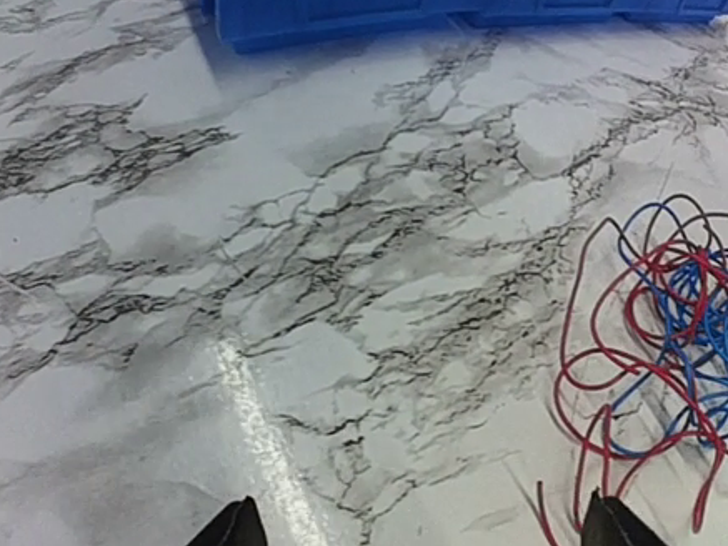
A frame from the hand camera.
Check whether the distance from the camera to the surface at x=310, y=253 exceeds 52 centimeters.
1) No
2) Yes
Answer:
1
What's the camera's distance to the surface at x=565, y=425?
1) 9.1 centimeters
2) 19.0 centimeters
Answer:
2
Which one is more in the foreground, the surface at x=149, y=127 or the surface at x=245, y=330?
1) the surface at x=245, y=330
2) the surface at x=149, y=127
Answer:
1
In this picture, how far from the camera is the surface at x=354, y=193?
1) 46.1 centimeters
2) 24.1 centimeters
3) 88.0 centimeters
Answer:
2
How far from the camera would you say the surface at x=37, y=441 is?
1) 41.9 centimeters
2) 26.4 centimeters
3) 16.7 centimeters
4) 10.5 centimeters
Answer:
3
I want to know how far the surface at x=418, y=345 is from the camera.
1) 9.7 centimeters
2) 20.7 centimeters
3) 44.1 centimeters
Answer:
2
